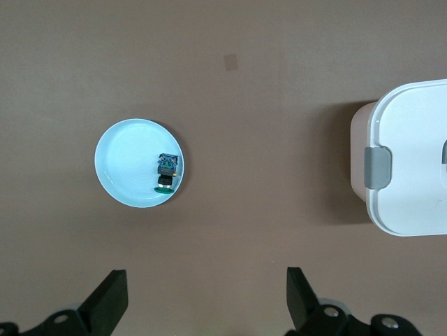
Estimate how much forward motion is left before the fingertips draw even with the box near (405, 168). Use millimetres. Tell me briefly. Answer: Around 243 mm forward.
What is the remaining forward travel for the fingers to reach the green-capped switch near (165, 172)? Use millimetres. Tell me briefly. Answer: Roughly 379 mm ahead of the tips.
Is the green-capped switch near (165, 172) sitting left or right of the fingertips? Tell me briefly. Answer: Left, judging by the image.
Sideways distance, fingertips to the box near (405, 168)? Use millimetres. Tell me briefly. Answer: From here, 278 mm right.
